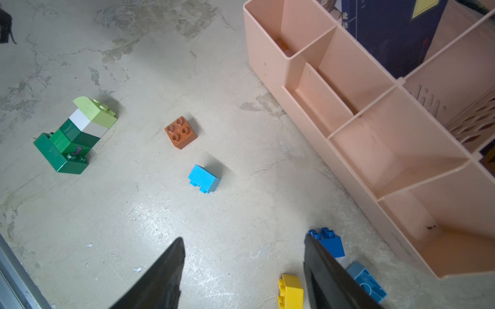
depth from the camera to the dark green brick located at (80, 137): 9.8 inches
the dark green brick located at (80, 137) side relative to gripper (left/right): Left
